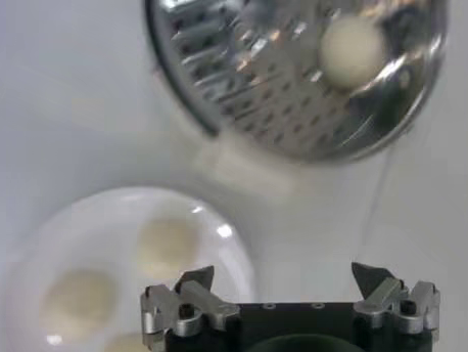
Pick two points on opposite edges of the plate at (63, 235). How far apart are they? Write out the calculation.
True size ≈ 30.2 cm
Edges: (5, 281), (251, 281)
Size in pixels = 251 - 5 = 246 px
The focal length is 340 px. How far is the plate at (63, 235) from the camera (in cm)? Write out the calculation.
Depth = focal length × true size / size in pixels = 340 × 30.2 / 246 = 41.7 cm
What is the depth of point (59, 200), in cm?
41.1
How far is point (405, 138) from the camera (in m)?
0.607
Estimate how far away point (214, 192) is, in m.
0.485
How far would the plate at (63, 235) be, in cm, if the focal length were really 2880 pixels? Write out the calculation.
Depth = focal length × true size / size in pixels = 2880 × 30.2 / 246 = 353.6 cm
